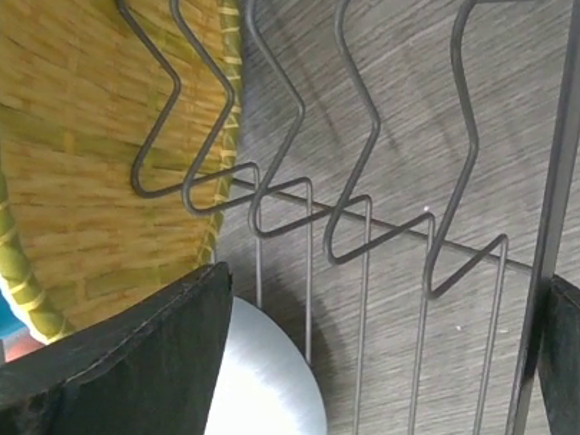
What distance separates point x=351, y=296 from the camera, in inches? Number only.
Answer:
12.2
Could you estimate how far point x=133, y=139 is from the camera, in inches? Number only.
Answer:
8.7
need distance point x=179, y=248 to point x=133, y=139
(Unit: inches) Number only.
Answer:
1.9
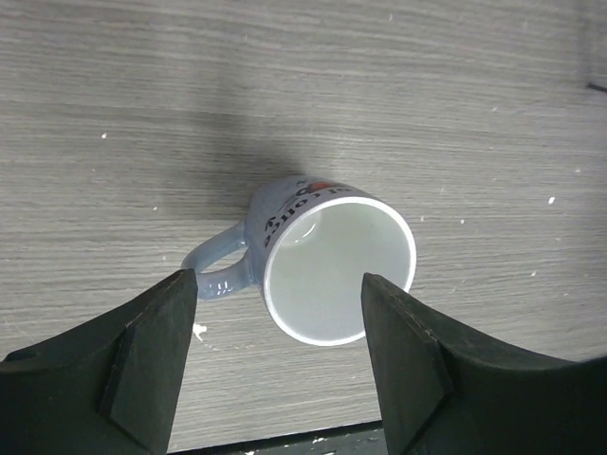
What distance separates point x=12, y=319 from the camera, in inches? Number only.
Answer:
8.5
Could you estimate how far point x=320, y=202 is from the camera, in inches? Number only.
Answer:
6.3
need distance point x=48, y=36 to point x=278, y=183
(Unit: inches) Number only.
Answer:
5.1
